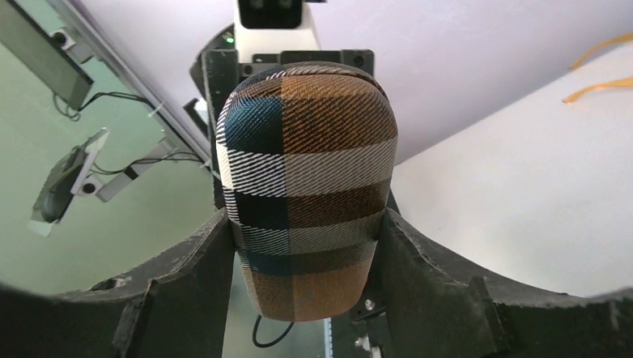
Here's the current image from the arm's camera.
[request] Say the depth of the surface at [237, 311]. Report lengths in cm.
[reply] 68.0
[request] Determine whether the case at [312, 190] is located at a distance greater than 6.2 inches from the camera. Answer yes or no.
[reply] no
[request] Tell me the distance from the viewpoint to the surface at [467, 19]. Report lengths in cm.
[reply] 67.6
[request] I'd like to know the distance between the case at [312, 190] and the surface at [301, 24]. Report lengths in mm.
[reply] 164
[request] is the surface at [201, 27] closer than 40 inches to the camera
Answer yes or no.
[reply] yes
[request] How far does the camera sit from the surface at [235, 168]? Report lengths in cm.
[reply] 11.3
